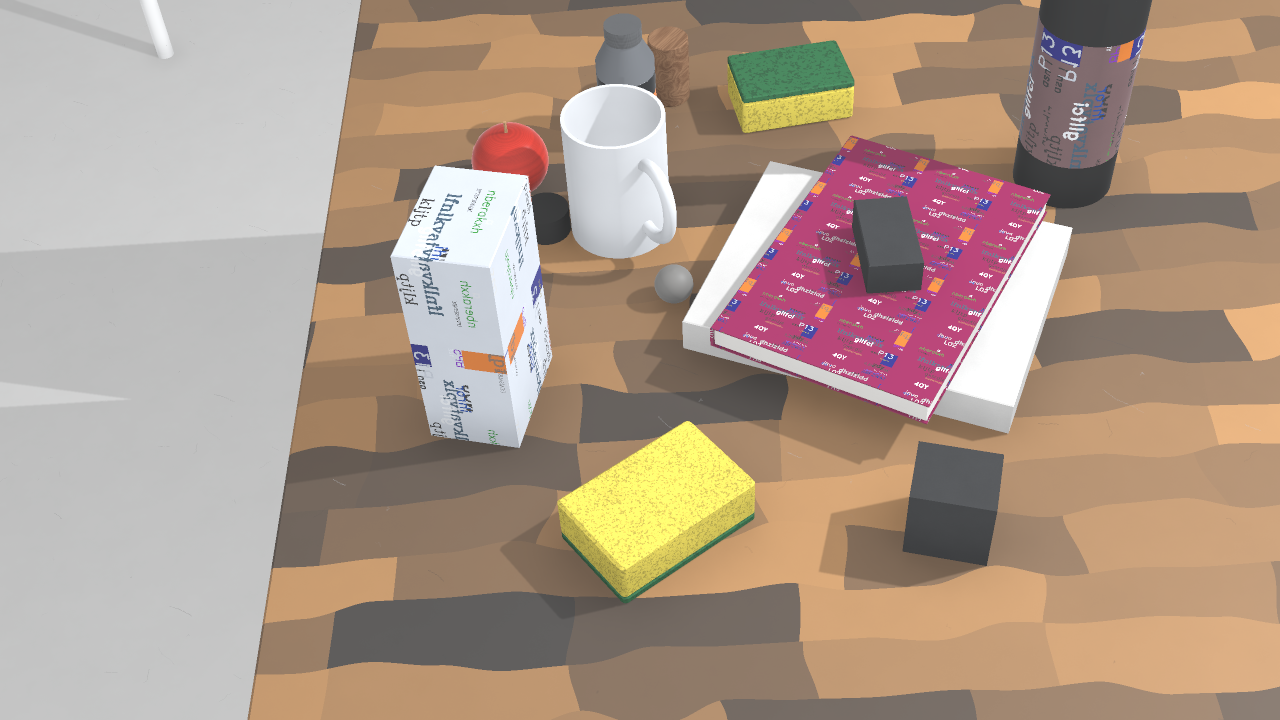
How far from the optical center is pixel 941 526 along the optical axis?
0.944 meters

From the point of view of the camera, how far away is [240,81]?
2.644 m

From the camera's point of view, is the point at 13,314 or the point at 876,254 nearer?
the point at 876,254

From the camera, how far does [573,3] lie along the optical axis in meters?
1.415

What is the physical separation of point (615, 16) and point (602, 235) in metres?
0.184

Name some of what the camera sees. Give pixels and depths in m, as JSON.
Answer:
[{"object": "block", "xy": [953, 503], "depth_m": 0.926}]

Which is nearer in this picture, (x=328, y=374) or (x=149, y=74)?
(x=328, y=374)

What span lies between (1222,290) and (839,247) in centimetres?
28.4

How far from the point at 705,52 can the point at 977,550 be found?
0.579 m

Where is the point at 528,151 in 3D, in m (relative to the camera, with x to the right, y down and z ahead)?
(-0.087, -0.163, 1.192)

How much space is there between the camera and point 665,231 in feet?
3.686

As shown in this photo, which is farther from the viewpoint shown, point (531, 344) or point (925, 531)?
point (531, 344)

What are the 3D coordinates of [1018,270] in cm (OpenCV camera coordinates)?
(27.3, -6.5, 110.2)

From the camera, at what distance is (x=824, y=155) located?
124.6cm

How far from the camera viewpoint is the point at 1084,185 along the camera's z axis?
1.171m

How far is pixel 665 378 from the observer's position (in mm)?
1085

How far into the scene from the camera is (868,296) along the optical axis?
106.6cm

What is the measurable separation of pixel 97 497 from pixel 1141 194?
1416mm
